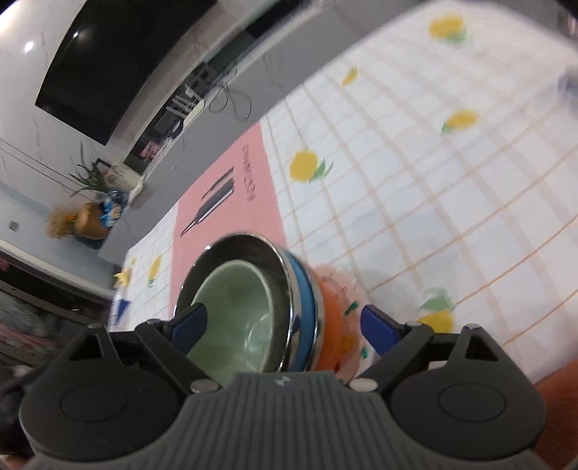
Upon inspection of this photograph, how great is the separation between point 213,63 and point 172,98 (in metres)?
0.337

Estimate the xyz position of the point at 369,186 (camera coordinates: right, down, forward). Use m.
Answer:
(0.091, -0.064, 0.284)

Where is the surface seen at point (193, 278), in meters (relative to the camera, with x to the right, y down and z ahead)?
(-0.076, 0.027, 0.214)

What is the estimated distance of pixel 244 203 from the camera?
437 millimetres

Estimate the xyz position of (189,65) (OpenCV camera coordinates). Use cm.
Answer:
(-57.3, -106.6, 129.0)

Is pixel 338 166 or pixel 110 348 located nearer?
pixel 110 348

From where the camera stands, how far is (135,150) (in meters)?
1.679

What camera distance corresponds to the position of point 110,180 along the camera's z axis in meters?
1.728

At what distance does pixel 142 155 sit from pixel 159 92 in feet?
1.716

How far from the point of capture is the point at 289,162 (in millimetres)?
401

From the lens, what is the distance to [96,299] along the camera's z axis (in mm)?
2167

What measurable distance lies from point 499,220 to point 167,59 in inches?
68.38

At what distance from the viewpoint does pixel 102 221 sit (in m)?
1.882

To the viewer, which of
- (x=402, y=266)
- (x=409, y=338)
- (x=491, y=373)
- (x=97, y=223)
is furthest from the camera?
(x=97, y=223)

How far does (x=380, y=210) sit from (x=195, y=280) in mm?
188

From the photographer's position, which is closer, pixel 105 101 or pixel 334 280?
pixel 334 280

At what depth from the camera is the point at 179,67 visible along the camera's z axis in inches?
50.45

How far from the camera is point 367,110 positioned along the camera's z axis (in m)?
0.330

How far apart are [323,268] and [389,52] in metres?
0.378

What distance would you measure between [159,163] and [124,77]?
2.029 ft

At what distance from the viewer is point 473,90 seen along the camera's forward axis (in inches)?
8.91

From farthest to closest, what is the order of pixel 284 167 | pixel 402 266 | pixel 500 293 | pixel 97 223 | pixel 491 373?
pixel 97 223, pixel 284 167, pixel 402 266, pixel 500 293, pixel 491 373
